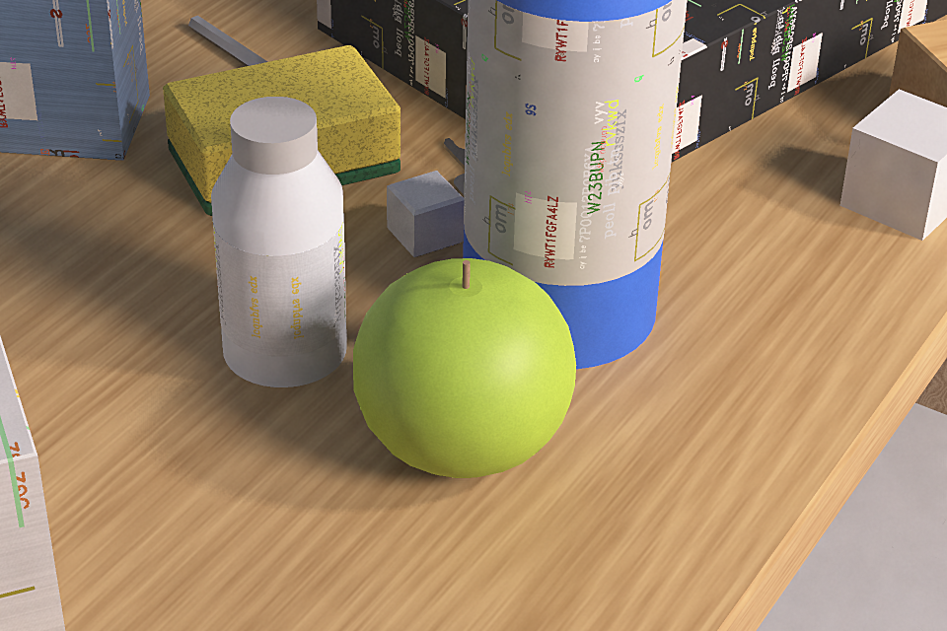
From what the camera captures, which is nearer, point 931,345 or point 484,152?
point 484,152

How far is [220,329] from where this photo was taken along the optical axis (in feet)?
2.505

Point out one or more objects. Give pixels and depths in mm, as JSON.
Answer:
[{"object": "bottle", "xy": [279, 247], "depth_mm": 698}]

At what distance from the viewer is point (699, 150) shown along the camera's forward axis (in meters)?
0.867

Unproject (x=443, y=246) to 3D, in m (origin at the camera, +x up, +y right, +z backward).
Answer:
(0.028, -0.012, -0.805)

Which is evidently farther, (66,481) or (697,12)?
(697,12)

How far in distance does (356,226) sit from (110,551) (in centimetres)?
20.3

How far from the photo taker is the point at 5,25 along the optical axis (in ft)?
2.672

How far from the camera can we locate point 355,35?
919 mm

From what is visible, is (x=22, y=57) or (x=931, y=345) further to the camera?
(x=22, y=57)

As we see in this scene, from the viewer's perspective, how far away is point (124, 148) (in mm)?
851

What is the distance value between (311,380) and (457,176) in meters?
0.143

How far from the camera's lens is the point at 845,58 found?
0.917m

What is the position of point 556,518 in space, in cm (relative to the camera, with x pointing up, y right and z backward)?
(-7.0, 2.9, -68.6)

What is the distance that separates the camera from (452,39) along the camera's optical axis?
2.835 feet

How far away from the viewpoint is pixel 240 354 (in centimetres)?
73.4

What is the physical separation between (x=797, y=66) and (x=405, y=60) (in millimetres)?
176

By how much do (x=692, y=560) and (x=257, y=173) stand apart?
7.86 inches
